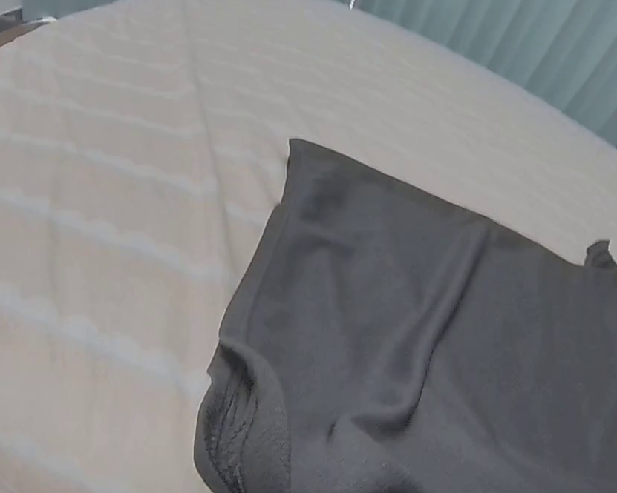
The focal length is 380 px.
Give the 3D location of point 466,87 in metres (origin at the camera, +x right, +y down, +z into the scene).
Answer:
(0.377, -0.394, 0.903)

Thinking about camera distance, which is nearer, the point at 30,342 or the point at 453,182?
the point at 30,342

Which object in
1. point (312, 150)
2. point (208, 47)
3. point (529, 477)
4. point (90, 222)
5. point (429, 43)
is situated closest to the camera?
point (529, 477)

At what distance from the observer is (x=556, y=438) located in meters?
0.244

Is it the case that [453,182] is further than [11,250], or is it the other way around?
[453,182]

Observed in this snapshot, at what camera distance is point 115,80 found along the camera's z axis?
422 mm

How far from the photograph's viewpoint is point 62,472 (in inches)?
6.13

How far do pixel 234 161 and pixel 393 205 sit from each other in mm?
153

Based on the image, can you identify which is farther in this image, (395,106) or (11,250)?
(395,106)

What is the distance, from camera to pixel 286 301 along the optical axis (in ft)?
0.831

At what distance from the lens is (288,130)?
0.433 metres

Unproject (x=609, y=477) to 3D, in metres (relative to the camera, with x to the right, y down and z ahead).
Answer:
(0.249, 0.169, 0.227)

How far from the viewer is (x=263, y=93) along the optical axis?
0.491 metres

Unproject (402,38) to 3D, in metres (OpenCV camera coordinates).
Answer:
(0.276, -0.618, 1.102)

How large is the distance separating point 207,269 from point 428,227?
21.4 centimetres

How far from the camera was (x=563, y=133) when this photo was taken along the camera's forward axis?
101.9 centimetres

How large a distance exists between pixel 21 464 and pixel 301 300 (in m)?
0.199

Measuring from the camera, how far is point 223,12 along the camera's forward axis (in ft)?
2.497

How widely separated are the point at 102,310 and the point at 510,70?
5.948 feet

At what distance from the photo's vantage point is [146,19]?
615mm

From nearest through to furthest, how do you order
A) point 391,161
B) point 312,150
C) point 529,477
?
point 529,477 → point 312,150 → point 391,161

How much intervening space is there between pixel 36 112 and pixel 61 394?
12.21 inches

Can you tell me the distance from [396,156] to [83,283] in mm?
374
